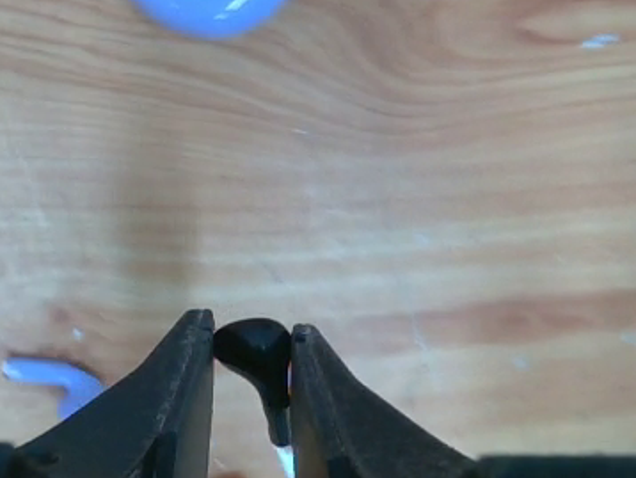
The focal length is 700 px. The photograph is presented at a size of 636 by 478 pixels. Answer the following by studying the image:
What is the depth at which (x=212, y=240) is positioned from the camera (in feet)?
0.649

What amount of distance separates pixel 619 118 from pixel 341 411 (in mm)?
171

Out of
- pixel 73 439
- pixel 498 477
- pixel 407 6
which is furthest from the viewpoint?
pixel 407 6

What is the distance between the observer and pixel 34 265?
0.186 metres

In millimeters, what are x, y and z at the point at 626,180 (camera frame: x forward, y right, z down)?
(230, 97, -19)

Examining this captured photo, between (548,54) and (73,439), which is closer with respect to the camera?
(73,439)

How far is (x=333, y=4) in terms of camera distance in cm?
19.5

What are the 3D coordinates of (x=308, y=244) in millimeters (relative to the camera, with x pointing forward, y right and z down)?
(206, -3, 2)

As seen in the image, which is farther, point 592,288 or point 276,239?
point 592,288

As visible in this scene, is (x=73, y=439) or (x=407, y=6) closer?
(x=73, y=439)

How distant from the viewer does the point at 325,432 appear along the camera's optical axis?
8.6cm

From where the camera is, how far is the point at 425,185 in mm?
212

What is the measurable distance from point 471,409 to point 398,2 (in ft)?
0.423

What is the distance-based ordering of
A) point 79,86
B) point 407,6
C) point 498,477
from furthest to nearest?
point 407,6, point 79,86, point 498,477

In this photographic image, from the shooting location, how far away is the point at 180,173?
7.56 inches

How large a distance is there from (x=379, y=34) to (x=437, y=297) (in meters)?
0.081

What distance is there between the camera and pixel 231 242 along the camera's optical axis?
0.654ft

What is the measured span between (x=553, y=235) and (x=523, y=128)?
0.117 feet

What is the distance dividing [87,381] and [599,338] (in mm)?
165

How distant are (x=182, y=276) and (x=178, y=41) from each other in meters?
0.065

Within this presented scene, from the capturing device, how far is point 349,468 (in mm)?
73

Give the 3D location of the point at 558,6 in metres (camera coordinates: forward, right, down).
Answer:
(0.213, 0.071, -0.069)

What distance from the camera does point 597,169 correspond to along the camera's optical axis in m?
0.227
